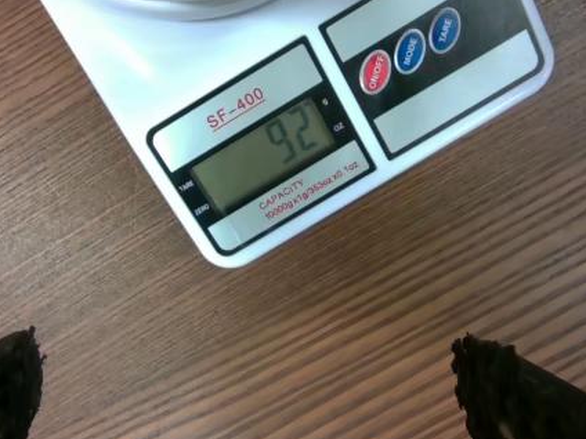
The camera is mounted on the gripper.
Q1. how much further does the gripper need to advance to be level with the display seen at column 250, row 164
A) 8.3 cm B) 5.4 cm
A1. A) 8.3 cm

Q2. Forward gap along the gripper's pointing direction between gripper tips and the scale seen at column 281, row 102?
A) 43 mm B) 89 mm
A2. B) 89 mm

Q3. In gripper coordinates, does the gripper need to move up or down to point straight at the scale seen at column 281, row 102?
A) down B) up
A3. B) up

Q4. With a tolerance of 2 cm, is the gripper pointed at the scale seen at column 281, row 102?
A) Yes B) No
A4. B) No

